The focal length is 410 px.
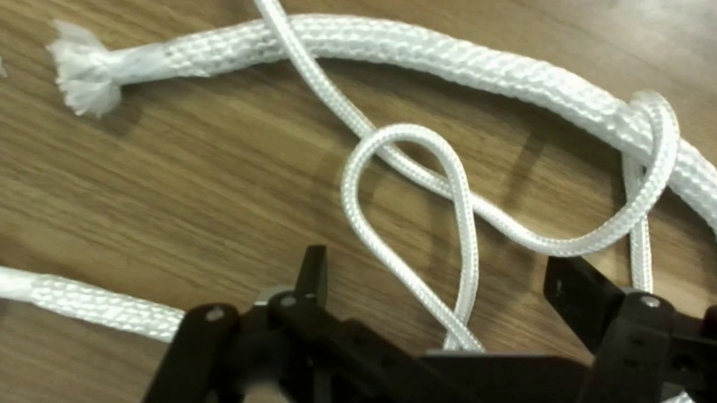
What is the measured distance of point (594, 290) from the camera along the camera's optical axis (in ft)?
0.424

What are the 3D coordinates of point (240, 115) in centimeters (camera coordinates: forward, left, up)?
(15.4, 4.5, 3.3)

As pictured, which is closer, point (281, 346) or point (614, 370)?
point (614, 370)

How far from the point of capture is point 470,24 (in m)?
0.145

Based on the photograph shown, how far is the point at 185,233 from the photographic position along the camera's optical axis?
0.167 metres

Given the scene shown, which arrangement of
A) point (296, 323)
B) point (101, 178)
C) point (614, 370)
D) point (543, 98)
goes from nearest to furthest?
point (614, 370), point (296, 323), point (543, 98), point (101, 178)

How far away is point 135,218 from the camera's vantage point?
6.48 inches

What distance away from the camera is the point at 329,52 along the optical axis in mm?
138

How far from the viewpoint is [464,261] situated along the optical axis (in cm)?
16.2

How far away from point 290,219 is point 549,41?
0.116 m

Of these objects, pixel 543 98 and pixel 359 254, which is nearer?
pixel 543 98

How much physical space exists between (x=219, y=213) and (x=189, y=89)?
0.048m

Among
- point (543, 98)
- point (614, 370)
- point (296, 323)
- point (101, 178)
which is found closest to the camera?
point (614, 370)

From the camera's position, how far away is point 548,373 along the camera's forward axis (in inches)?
3.57

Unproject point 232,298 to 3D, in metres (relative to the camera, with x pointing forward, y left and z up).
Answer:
(0.175, 0.054, -0.040)

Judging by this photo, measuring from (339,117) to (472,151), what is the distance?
0.053 metres

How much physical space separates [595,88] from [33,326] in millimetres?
241

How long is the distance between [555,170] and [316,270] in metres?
0.100

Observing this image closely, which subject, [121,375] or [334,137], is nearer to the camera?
[334,137]

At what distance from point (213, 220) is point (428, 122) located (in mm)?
93

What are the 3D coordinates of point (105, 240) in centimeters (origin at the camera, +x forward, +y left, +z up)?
(16.7, 10.3, -1.5)

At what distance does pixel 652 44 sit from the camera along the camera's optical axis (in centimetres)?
14.7

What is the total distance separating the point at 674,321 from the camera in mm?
110
